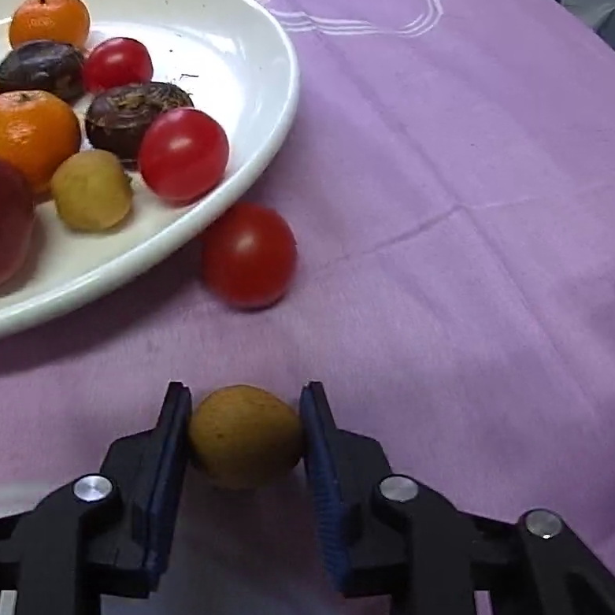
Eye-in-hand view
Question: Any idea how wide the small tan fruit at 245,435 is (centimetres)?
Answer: 2.6 centimetres.

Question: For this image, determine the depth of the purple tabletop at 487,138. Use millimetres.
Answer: 204 millimetres.

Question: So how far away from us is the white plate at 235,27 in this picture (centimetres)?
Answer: 21.5 centimetres.

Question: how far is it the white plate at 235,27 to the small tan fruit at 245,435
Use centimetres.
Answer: 19.3 centimetres.

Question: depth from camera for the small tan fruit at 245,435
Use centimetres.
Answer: 10.3 centimetres.

